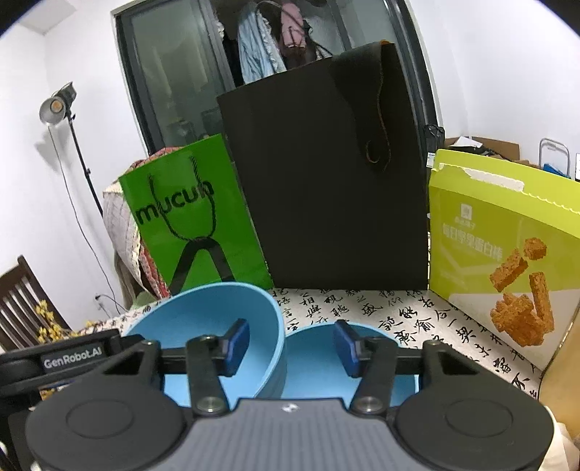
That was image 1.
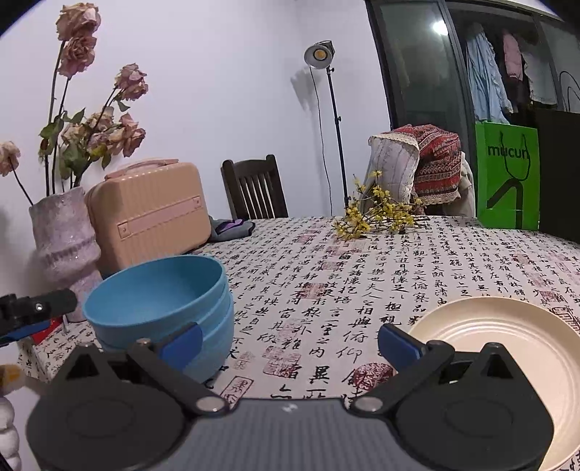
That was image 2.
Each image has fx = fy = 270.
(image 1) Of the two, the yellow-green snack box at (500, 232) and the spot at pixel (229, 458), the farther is the yellow-green snack box at (500, 232).
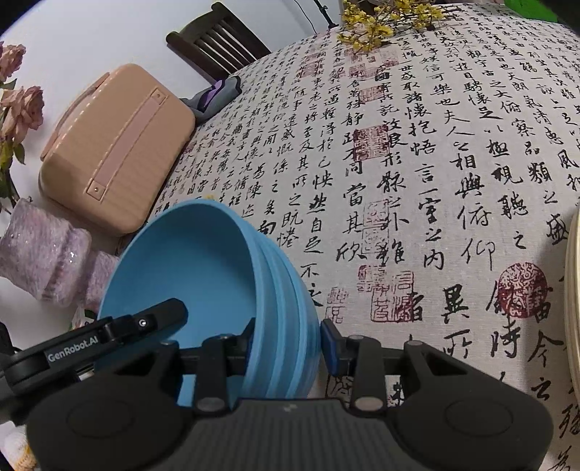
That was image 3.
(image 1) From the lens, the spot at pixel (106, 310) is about 144.8 cm away.
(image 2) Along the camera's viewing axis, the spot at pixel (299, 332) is 32.8 cm out.
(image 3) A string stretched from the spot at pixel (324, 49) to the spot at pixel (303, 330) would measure 55.5 cm.
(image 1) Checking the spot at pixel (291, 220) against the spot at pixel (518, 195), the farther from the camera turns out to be the spot at pixel (291, 220).
